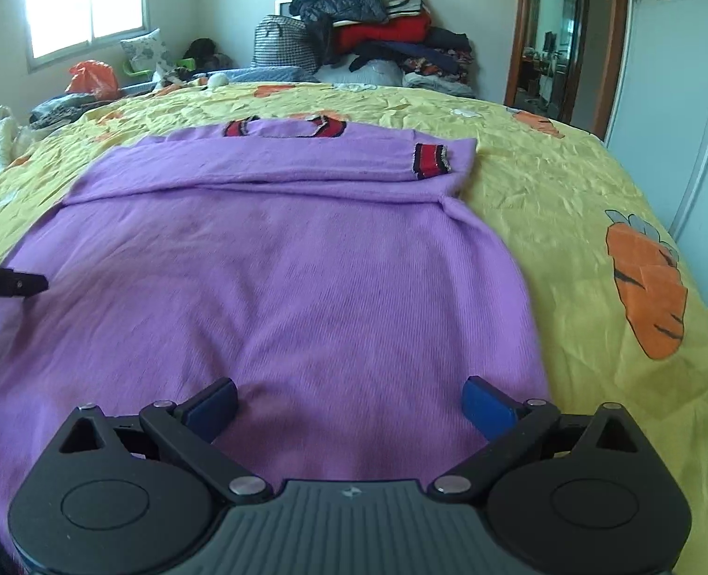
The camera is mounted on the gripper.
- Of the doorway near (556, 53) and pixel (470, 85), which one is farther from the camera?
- the doorway near (556, 53)
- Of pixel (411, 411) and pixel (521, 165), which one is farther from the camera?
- pixel (521, 165)
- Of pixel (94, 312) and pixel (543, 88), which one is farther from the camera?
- pixel (543, 88)
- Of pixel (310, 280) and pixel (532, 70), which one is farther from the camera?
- pixel (532, 70)
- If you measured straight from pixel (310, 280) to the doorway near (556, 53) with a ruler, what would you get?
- about 456.6 cm
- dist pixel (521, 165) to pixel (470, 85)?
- about 214.7 cm
